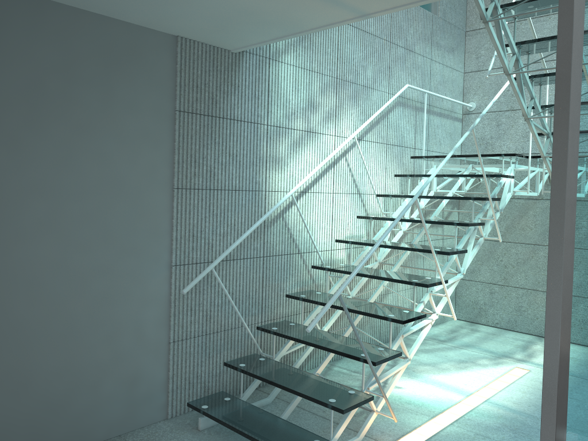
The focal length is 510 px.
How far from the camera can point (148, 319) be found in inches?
101

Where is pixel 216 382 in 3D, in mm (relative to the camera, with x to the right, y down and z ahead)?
(-439, 1023, 2893)

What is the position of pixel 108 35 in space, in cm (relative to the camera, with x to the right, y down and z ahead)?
(-86, -78, 237)

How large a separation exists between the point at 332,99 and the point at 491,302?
8.58 ft

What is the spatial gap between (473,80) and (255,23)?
3179 millimetres

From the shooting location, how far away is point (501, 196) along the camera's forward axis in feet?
15.5

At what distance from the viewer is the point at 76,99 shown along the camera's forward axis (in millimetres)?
2272

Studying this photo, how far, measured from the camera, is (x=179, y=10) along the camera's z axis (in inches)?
88.6

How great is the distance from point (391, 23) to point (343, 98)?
897mm

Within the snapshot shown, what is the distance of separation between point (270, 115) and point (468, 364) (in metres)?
2.29

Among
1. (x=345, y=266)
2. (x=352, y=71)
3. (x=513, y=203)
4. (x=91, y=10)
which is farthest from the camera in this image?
(x=513, y=203)

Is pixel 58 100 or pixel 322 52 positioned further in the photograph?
pixel 322 52

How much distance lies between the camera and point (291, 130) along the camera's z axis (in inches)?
128

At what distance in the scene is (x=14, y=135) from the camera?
6.86ft

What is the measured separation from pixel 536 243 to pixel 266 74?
9.68 ft

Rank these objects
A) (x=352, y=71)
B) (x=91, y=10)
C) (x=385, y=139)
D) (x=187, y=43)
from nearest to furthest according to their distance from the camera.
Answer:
1. (x=91, y=10)
2. (x=187, y=43)
3. (x=352, y=71)
4. (x=385, y=139)

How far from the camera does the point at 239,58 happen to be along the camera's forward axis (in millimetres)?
2929

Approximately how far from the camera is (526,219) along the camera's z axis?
457cm

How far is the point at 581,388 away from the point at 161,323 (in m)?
2.01

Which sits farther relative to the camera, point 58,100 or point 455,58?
point 455,58

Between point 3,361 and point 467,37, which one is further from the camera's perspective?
point 467,37

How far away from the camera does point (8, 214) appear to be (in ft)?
6.85

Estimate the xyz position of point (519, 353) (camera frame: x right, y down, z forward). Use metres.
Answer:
(1.77, 1.18, 3.99)
